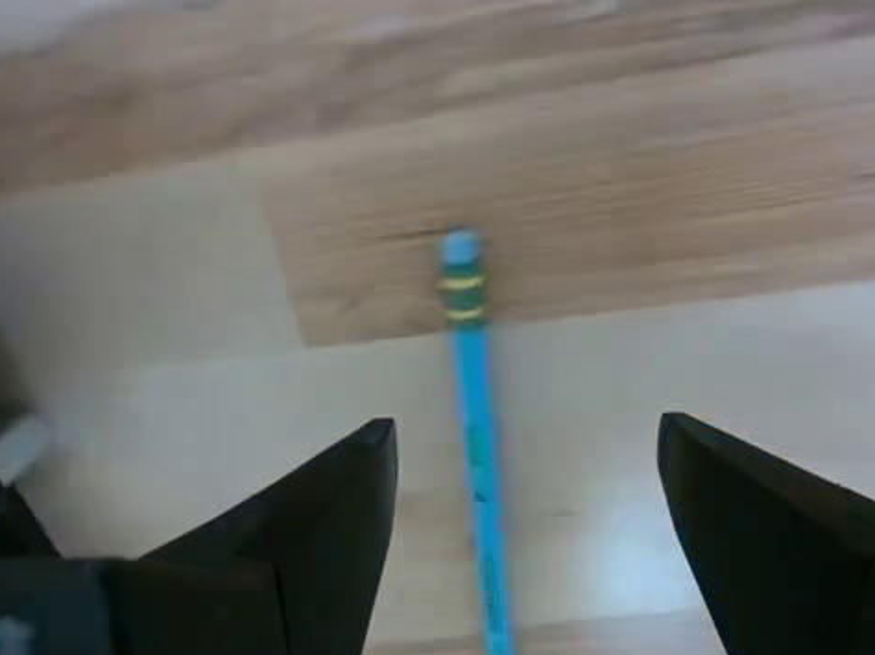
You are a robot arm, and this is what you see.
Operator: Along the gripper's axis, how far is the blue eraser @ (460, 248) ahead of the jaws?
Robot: Roughly 0.021 metres
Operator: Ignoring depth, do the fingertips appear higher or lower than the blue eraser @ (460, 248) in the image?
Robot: Lower
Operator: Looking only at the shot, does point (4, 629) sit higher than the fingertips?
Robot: No
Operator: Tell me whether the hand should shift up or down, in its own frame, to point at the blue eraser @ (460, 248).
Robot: Up
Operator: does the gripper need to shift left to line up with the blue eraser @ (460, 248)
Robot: Yes
